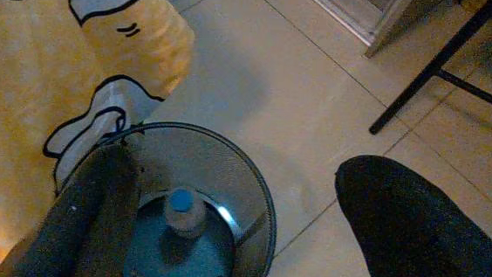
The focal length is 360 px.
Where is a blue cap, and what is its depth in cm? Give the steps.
Position in the image: (181, 198)
Opposite edges: (169, 200), (192, 200)
Span in pixels = 192 - 169 = 23 px
Actual span ~ 3.2 cm
Depth = focal length * actual span / span in pixels = 360 * 3.2 / 23 = 50.1 cm
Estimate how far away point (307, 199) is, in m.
0.71
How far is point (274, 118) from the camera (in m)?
0.78
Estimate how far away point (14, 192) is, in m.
0.29
